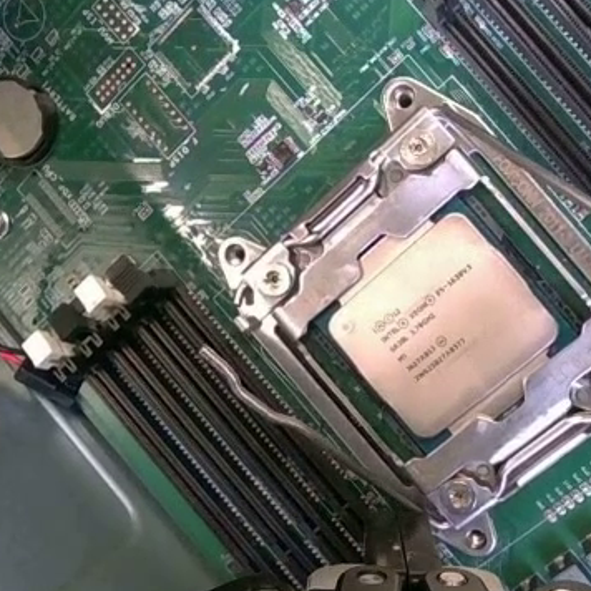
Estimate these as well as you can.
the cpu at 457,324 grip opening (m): 0.043
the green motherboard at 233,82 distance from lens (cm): 16.2
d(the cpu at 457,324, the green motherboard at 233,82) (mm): 82
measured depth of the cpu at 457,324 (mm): 151
